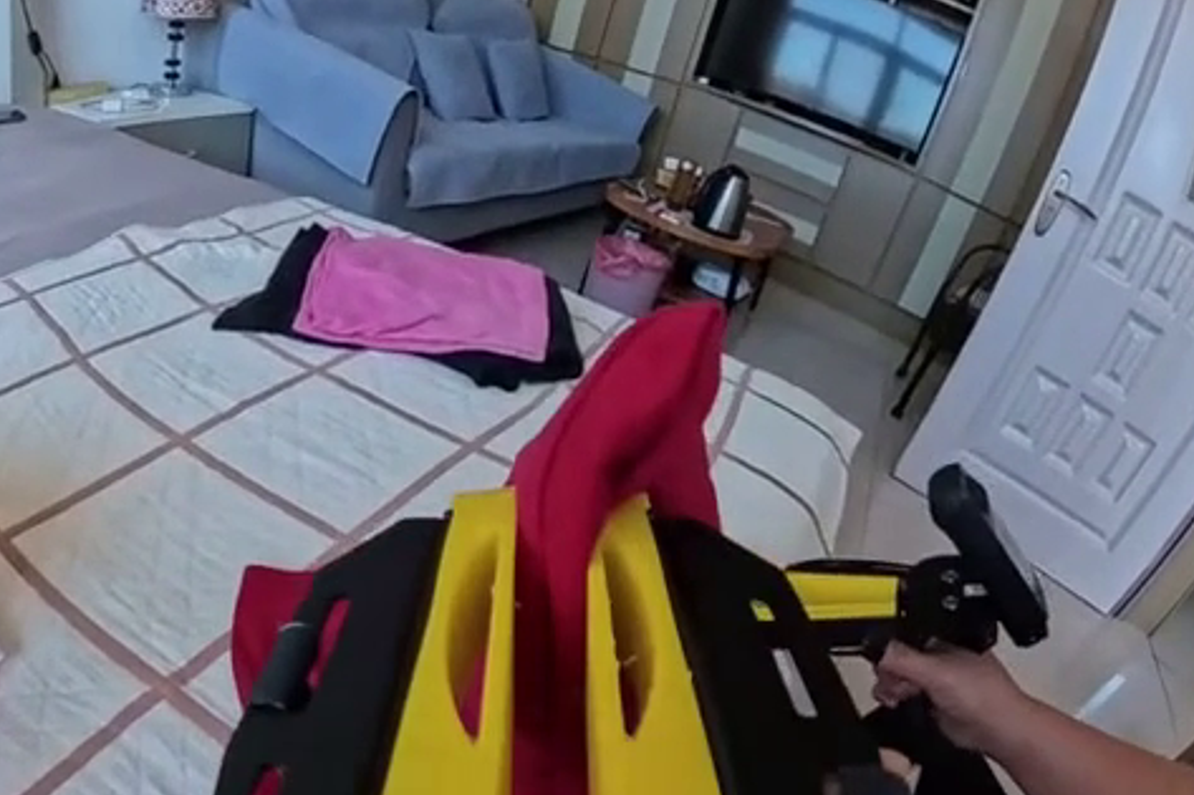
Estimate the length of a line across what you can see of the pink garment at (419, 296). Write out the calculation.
True size ≈ 30.4 cm
Edge pixels: (306, 283), (549, 313)
Apparent size = √((549 − 306)² + (313 − 283)²) = 245 px
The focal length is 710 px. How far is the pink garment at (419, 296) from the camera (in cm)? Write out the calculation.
Distance from the camera = focal length × true size / apparent size = 710 × 30.4 / 245 = 88.1 cm
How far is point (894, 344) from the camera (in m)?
3.284
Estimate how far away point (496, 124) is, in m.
2.750
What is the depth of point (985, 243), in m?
2.993
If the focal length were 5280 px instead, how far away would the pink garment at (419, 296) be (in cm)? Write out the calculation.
Distance from the camera = focal length × true size / apparent size = 5280 × 30.4 / 245 = 655.2 cm
